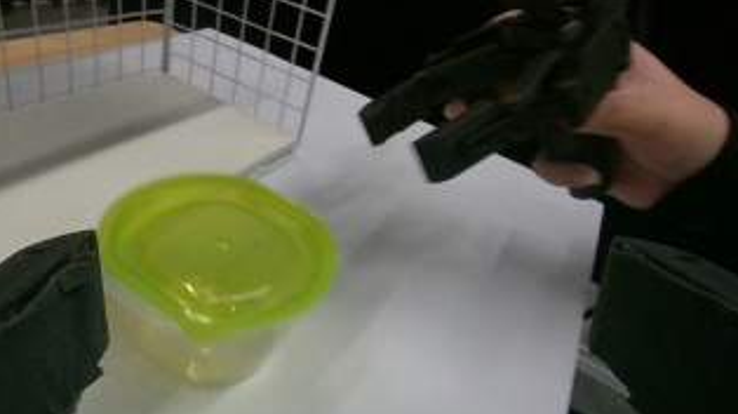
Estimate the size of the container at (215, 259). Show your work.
Physical size: about 10.1 cm
Edge pixels: (142, 348), (264, 186)
Size in pixels = sqrt((264 - 142)^2 + (348 - 186)^2) = 203 px
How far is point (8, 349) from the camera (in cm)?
6.5
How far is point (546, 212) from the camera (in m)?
0.455
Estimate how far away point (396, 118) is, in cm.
30.6
